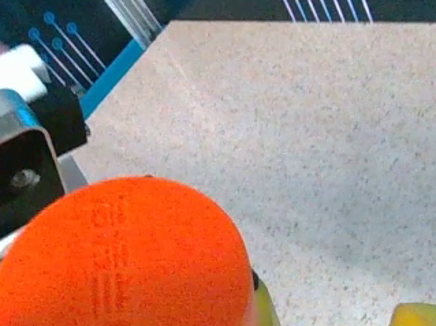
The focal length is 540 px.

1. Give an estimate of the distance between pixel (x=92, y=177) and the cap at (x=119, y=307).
Just about 25.0 inches.
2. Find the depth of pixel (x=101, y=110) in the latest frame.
I'd estimate 31.9 inches.
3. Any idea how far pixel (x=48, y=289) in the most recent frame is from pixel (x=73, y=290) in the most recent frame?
About 0.2 inches.
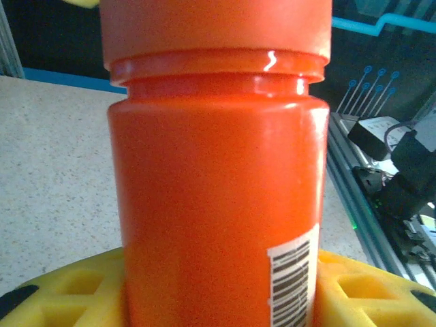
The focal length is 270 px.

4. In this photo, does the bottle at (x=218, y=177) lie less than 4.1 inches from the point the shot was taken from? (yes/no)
yes
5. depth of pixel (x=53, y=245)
About 12.3 inches from the camera.
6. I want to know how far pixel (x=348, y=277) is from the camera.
Looks like 2.6 inches.
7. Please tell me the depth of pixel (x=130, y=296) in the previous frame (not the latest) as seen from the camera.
I'd say 3.7 inches.
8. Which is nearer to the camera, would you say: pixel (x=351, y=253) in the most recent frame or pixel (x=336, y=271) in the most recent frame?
Pixel (x=336, y=271) in the most recent frame is closest.
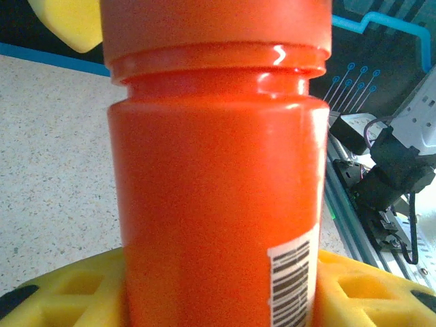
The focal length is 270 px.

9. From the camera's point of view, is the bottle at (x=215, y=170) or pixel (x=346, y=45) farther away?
Looks like pixel (x=346, y=45).
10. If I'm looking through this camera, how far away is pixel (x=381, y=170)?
I'd say 17.2 inches.
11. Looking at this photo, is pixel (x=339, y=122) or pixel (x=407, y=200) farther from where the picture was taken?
pixel (x=339, y=122)
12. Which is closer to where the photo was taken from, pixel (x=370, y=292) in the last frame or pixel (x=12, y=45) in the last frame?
Looks like pixel (x=370, y=292) in the last frame.
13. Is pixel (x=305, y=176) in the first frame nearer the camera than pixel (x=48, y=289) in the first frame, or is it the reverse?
Pixel (x=48, y=289) in the first frame, by the look of it.
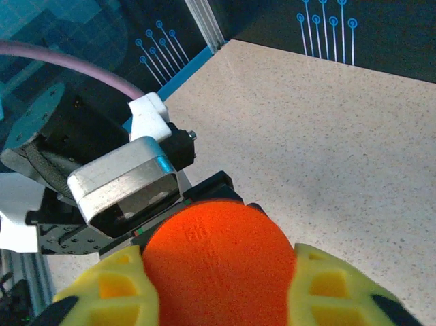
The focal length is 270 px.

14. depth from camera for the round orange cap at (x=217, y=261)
Roughly 3.1 inches from the viewpoint.
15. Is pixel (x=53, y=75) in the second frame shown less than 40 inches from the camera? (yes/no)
yes
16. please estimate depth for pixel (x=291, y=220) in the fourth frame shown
I'd estimate 15.4 inches.
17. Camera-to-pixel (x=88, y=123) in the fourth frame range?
About 7.0 inches.
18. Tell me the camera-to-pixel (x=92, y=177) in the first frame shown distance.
I'd say 27.8 inches.
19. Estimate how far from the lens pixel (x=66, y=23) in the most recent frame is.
Around 22.6 inches.
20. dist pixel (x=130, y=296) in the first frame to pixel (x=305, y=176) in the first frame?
Just about 17.7 inches.
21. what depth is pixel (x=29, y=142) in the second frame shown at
Its depth is about 16.8 inches.
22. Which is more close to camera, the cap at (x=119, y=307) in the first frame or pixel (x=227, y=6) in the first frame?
The cap at (x=119, y=307) in the first frame is the nearer one.
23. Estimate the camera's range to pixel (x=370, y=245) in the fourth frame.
About 13.1 inches from the camera.
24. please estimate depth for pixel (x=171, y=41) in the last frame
It's roughly 28.9 inches from the lens.
